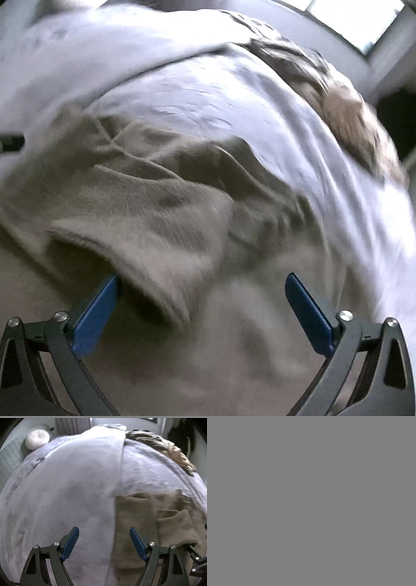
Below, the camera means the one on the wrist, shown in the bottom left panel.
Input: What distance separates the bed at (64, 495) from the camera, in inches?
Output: about 6.6 in
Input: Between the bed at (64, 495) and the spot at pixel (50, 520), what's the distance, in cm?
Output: about 6.6 cm
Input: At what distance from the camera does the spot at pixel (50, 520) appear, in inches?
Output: about 5.5 in
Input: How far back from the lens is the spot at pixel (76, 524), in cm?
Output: about 14.4 cm
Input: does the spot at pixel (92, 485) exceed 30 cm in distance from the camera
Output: no
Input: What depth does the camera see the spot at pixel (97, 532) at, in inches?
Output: about 5.7 in
